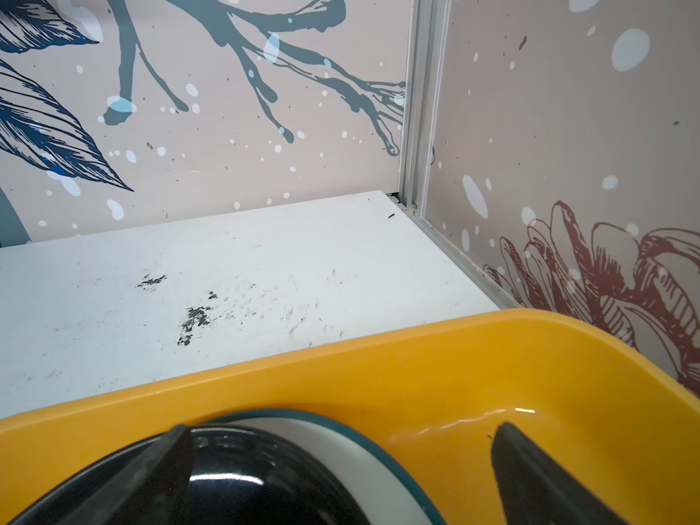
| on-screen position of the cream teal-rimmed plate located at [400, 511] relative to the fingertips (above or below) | below |
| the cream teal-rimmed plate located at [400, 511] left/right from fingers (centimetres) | right 2 |
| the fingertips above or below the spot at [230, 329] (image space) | below |
